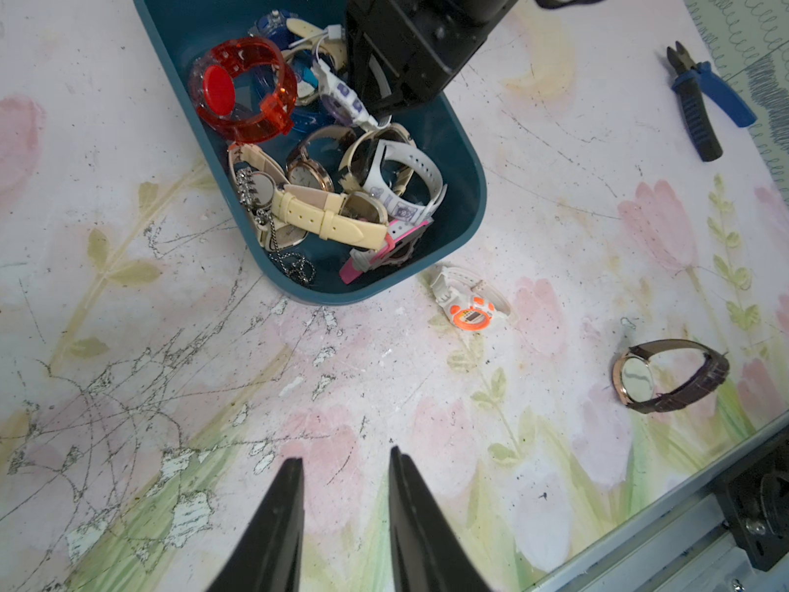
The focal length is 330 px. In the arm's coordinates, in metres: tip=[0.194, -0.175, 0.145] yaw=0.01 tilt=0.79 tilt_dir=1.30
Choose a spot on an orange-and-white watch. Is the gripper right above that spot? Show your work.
Orange-and-white watch: pixel (470, 301)
Spot straight below the gripper: (293, 429)
Gap right in the image ≈ 0.122 m
Gap up in the image ≈ 0.081 m
Image right, in the arm's axes = (cos(yaw), sin(yaw)) = (cos(0.01), sin(0.01)) = (1.000, 0.010)
Image up, in the arm's axes = (-sin(yaw), cos(yaw)) = (-0.010, 1.000)
Move = gap right · image right + gap up · image up = 0.122 · (1.000, 0.010) + 0.081 · (-0.010, 1.000) = (0.121, 0.082) m
Target = tip + move = (0.194, -0.175) + (0.121, 0.082) = (0.315, -0.093) m
Distance to move = √(0.121² + 0.082²) = 0.146 m
Lined up (within 0.02 m)? 0.146 ≥ 0.02, so no
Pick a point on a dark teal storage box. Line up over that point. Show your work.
Dark teal storage box: pixel (188, 25)
Spot straight below the gripper: (293, 429)
Gap right in the image ≈ -0.090 m
Gap up in the image ≈ 0.261 m
Image right, in the arm's axes = (cos(yaw), sin(yaw)) = (cos(0.01), sin(0.01)) = (1.000, 0.010)
Image up, in the arm's axes = (-sin(yaw), cos(yaw)) = (-0.010, 1.000)
Move = gap right · image right + gap up · image up = -0.090 · (1.000, 0.010) + 0.261 · (-0.010, 1.000) = (-0.093, 0.260) m
Target = tip + move = (0.194, -0.175) + (-0.093, 0.260) = (0.101, 0.085) m
Distance to move = √((-0.093)² + 0.260²) = 0.276 m
Already lined up (within 0.02 m)? 0.276 ≥ 0.02, so no
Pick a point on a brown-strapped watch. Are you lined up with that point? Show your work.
Brown-strapped watch: pixel (631, 375)
Spot straight below the gripper: (293, 429)
Gap right in the image ≈ 0.307 m
Gap up in the image ≈ 0.034 m
Image right, in the arm's axes = (cos(yaw), sin(yaw)) = (cos(0.01), sin(0.01)) = (1.000, 0.010)
Image up, in the arm's axes = (-sin(yaw), cos(yaw)) = (-0.010, 1.000)
Move = gap right · image right + gap up · image up = 0.307 · (1.000, 0.010) + 0.034 · (-0.010, 1.000) = (0.307, 0.037) m
Target = tip + move = (0.194, -0.175) + (0.307, 0.037) = (0.501, -0.138) m
Distance to move = √(0.307² + 0.037²) = 0.309 m
Lined up (within 0.02 m)? 0.309 ≥ 0.02, so no
